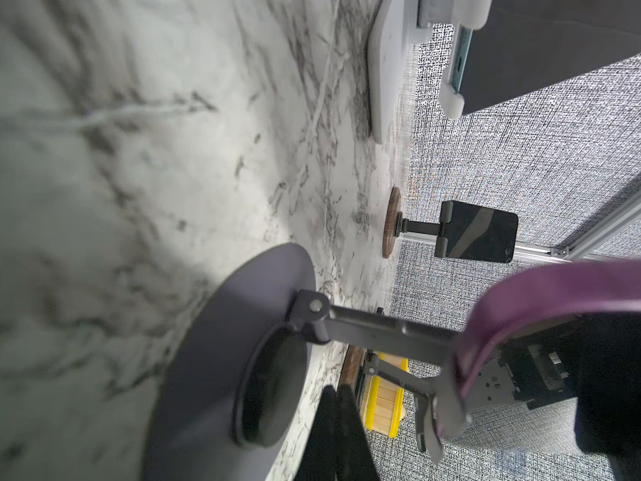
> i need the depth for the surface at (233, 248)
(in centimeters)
About 6.3 centimetres from the camera.
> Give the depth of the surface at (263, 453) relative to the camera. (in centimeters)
About 9.0 centimetres from the camera.
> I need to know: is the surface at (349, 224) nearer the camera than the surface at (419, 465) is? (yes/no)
Yes
